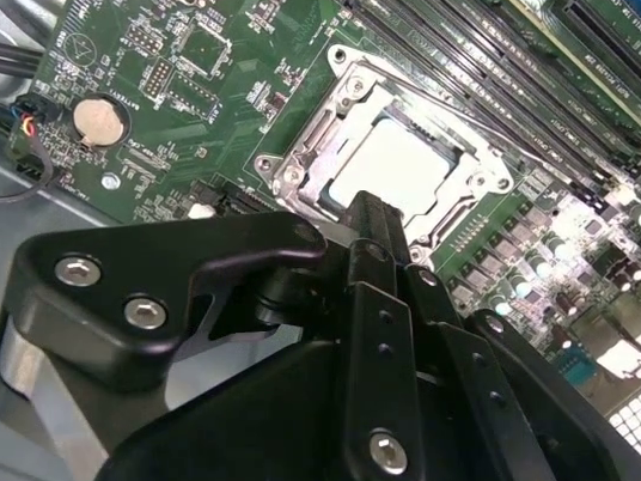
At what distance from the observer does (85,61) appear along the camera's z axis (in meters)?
0.197

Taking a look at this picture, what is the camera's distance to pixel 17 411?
0.078 meters

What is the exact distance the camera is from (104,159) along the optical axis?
21.6cm

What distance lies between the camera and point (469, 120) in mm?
202

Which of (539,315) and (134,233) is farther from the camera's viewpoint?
(539,315)

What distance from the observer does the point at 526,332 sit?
260mm

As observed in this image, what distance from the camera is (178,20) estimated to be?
0.624 ft

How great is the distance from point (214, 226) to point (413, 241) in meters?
0.146

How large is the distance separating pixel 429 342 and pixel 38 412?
0.072 metres

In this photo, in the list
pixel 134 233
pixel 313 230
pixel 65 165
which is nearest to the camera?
pixel 134 233

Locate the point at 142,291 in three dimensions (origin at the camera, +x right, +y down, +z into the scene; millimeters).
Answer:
(-28, 8, 75)

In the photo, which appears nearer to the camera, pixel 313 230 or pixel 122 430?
pixel 122 430

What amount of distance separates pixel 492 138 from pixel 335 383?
0.551 ft

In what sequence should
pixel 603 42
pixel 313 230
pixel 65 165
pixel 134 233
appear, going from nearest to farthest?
1. pixel 134 233
2. pixel 313 230
3. pixel 603 42
4. pixel 65 165

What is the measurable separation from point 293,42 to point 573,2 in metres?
0.110

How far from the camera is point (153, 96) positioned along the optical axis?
203mm

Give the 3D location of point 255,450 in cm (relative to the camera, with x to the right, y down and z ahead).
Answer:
(-0.9, 2.8, 6.3)

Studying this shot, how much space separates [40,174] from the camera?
0.699 ft

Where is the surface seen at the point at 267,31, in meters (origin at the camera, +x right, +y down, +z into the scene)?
(-0.021, -0.084, 0.192)

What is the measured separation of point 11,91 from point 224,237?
184mm

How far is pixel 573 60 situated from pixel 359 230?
101mm

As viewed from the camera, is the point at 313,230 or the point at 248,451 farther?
the point at 313,230

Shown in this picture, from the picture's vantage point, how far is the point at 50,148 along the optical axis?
214 mm
